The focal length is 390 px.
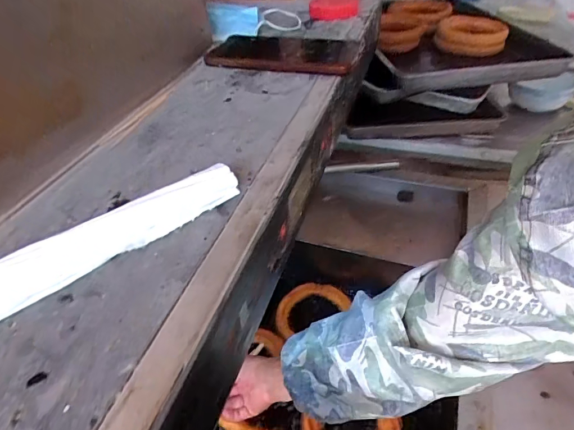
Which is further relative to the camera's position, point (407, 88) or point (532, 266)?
point (407, 88)

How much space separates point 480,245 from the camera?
0.33 meters

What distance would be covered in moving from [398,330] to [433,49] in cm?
80.6

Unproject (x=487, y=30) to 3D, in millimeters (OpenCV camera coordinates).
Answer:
(482, -445, 936)

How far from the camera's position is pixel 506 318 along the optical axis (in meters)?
0.32

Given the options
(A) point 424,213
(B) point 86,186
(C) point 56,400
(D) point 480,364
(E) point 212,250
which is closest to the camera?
(C) point 56,400

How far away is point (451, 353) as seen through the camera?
0.37 metres

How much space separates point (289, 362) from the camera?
51.0cm

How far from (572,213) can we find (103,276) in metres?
0.28

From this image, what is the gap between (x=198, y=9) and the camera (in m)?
0.43

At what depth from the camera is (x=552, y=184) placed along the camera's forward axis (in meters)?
0.26

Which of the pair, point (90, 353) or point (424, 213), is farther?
point (424, 213)

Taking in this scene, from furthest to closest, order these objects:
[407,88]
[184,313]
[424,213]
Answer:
1. [424,213]
2. [407,88]
3. [184,313]

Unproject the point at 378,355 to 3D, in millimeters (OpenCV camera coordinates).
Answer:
(101, 155, 428)

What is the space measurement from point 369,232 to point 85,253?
2.674ft

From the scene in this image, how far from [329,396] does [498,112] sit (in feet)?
2.91

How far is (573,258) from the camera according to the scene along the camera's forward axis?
25.0 cm

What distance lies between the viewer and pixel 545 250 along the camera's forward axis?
26.4 centimetres

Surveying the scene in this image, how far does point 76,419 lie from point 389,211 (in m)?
0.85

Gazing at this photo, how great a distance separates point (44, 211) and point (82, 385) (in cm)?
13.5

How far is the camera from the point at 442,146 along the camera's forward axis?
35.09 inches

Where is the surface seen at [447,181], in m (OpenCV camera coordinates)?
(0.360, -0.077, 0.874)

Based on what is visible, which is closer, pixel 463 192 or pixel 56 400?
pixel 56 400
